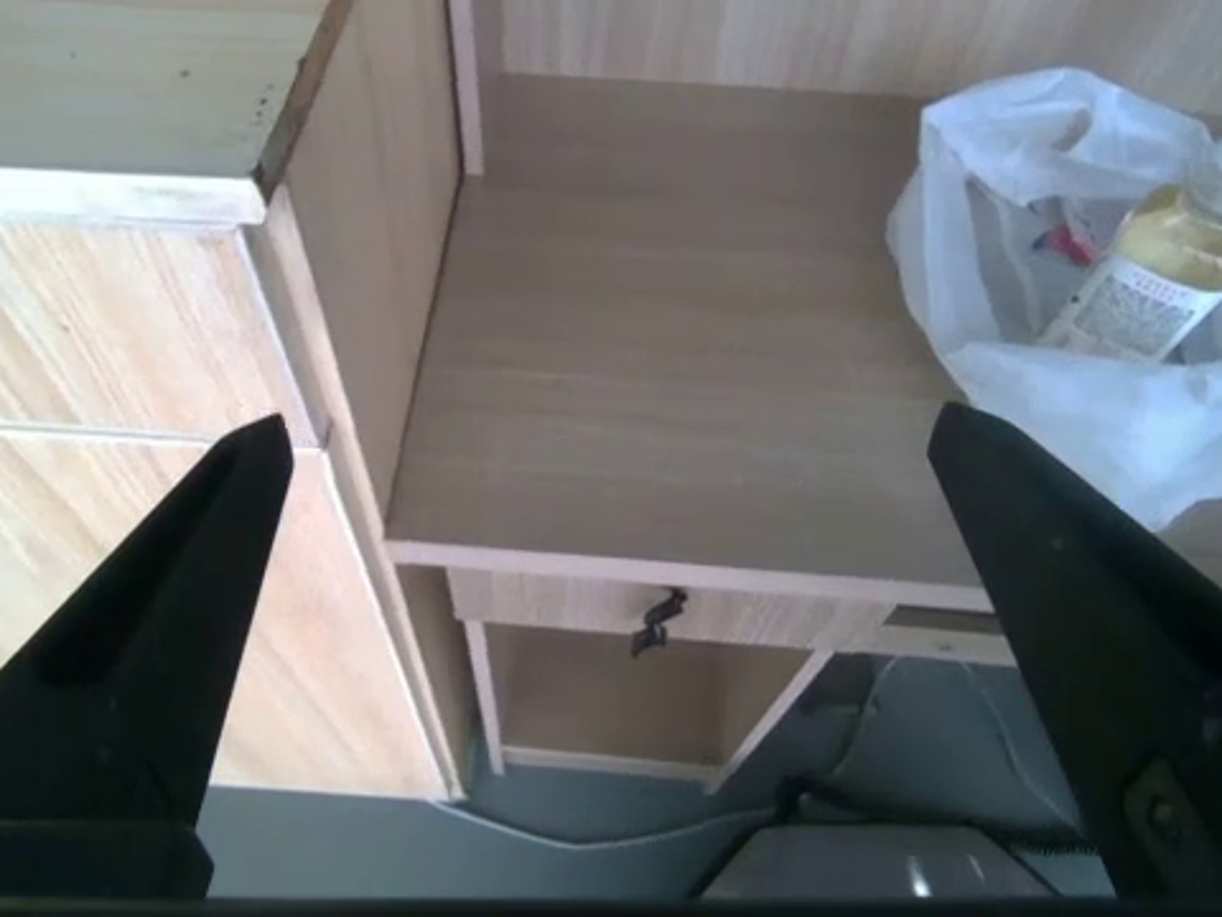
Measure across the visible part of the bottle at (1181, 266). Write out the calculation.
Actual size ~ 6.4 cm
Endpoints: (1129, 215), (1218, 301)
Size in pixels = sqrt((1218 - 1129)**2 + (301 - 215)**2) = 124 px
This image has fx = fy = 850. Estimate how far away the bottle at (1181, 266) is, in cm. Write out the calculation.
Depth = focal length * actual size / size in pixels = 850 * 6.4 / 124 = 43.9 cm
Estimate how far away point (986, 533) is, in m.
0.115
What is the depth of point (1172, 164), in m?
0.566
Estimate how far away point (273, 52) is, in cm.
30.8
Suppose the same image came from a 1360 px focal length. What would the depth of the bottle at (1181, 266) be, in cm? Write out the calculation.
Depth = focal length * actual size / size in pixels = 1360 * 6.4 / 124 = 70.2 cm
